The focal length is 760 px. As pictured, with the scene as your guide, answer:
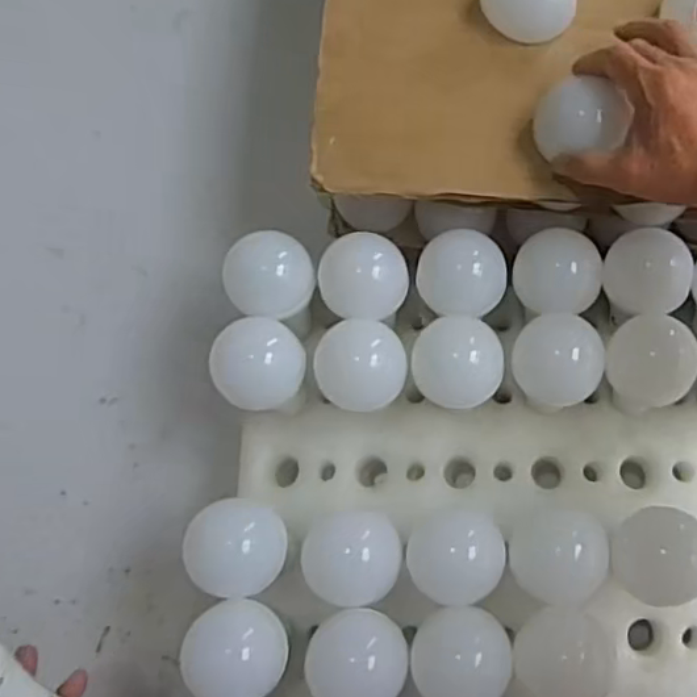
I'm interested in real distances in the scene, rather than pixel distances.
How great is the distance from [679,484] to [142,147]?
1.978 ft

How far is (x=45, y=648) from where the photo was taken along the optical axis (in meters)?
0.670

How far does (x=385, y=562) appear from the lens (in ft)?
1.659

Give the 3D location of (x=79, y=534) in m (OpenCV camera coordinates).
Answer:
(-0.225, 0.163, 0.693)

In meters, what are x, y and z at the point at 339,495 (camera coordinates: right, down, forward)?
(-0.003, 0.118, 0.608)

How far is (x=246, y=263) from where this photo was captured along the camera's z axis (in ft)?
1.870

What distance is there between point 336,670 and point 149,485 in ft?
0.900

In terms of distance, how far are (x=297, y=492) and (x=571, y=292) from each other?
0.862 feet

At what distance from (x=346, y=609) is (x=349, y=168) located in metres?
0.303

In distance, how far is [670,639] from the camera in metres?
0.529

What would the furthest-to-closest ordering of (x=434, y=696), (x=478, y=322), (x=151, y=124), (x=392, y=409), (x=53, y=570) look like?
(x=151, y=124) > (x=53, y=570) > (x=392, y=409) > (x=478, y=322) > (x=434, y=696)

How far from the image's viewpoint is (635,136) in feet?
1.499

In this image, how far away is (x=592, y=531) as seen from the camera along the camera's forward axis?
480 millimetres

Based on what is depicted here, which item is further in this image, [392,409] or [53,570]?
[53,570]

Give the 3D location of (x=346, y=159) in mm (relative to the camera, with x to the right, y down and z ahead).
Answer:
(3, -132, 546)

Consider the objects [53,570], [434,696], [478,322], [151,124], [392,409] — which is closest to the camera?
[434,696]

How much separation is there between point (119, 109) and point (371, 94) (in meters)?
0.352

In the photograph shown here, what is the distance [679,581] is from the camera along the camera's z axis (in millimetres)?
458

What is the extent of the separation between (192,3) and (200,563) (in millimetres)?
588

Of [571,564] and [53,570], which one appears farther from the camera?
[53,570]

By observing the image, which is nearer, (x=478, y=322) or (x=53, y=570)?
(x=478, y=322)

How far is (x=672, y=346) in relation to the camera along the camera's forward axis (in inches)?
19.98

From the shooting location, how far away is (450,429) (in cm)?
59.6
